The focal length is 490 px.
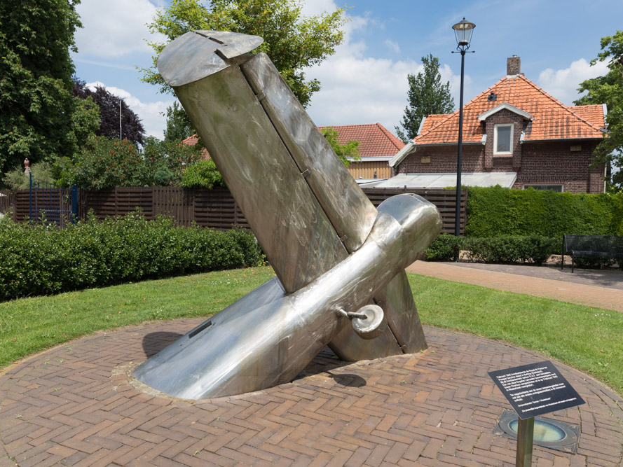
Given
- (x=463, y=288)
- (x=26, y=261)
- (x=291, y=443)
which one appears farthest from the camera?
(x=463, y=288)

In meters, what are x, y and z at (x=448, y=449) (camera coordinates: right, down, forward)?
(0.98, 1.54, 3.45)

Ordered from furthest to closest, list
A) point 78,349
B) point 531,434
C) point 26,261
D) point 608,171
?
point 608,171
point 26,261
point 78,349
point 531,434

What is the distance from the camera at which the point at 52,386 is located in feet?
14.8

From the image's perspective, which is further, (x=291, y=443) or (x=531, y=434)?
(x=291, y=443)

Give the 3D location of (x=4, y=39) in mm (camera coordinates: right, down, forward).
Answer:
(-16812, -10641, 27119)

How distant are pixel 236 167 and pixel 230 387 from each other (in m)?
1.83

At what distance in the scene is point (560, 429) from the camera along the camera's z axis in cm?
381

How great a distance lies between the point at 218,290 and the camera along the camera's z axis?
31.2ft

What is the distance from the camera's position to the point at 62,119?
3083 centimetres

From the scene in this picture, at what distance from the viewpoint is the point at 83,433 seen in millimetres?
3587

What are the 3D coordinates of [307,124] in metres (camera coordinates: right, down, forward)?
(-0.03, -0.93, 4.15)

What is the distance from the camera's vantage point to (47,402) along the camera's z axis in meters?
4.13

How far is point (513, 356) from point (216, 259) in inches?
315

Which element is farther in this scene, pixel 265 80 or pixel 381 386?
pixel 381 386

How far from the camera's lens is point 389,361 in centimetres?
520

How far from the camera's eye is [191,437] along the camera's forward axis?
351cm

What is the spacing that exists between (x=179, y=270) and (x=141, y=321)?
4.54 metres

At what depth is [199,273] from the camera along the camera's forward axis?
39.0 feet

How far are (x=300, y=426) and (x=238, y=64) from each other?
9.17 feet

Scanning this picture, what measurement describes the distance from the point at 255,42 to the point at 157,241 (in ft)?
26.0

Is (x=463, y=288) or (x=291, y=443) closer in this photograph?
(x=291, y=443)

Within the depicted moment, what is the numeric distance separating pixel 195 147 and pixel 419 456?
58.2ft
